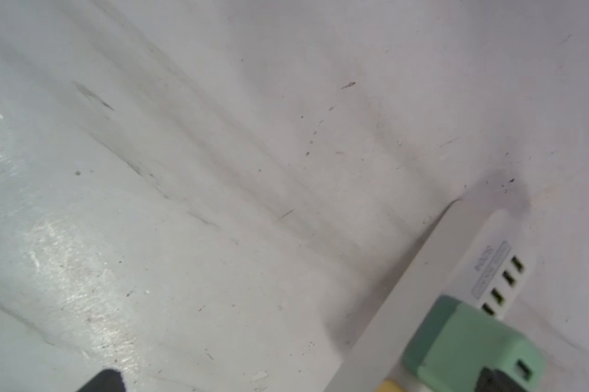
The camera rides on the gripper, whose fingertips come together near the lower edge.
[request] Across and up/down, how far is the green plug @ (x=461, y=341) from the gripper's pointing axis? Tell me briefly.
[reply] You'd move 7.5 cm to the right and 5.6 cm down.
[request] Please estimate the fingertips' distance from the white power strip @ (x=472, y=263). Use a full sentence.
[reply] The white power strip @ (x=472, y=263) lies roughly 14.2 cm from the fingertips.
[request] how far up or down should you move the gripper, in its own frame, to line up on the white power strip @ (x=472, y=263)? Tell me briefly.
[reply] Move 4.1 cm down.
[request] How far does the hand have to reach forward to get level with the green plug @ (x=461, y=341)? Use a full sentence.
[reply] In the pointing direction, the distance still to close between the jaws and the green plug @ (x=461, y=341) is 6.3 cm.
